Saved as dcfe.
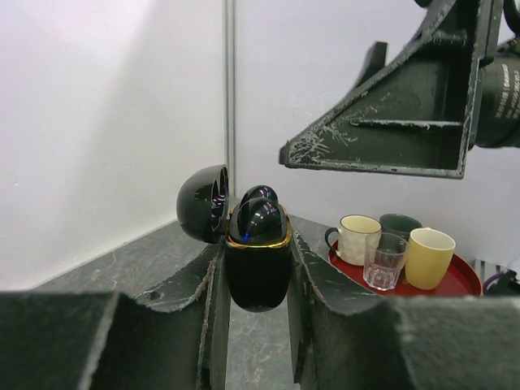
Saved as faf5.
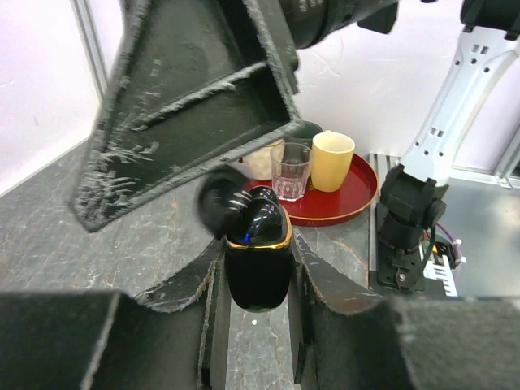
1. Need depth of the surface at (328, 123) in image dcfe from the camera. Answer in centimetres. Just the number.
15.4
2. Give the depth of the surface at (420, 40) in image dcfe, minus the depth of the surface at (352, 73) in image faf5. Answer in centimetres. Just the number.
-55.5
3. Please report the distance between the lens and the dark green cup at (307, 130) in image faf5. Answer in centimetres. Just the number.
69.8
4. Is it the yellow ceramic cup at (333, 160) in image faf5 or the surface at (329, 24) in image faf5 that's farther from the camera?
yellow ceramic cup at (333, 160) in image faf5
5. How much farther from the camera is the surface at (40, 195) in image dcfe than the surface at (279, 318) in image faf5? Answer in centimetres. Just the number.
17.2
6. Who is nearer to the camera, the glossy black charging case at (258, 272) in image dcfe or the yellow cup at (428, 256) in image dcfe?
glossy black charging case
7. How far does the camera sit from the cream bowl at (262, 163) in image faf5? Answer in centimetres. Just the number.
64.6
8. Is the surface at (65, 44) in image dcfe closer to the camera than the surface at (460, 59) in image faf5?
no
